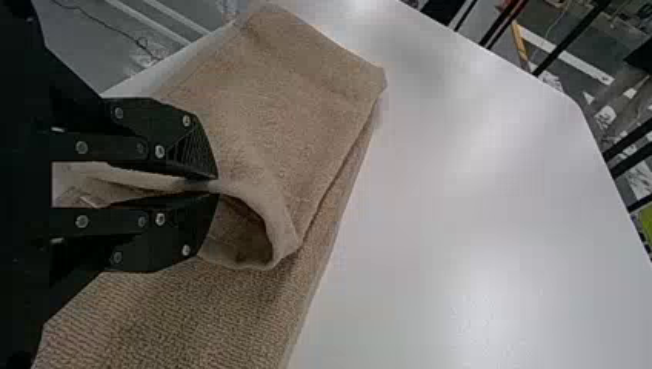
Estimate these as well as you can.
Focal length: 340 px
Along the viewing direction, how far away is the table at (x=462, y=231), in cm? 31.9 cm
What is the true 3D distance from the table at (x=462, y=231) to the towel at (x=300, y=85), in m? 0.222 m
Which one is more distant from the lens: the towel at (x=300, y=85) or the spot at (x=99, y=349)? the towel at (x=300, y=85)
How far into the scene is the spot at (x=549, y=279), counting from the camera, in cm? 32.2 cm
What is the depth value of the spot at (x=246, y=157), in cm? 26.0 cm
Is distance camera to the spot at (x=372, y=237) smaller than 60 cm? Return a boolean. true
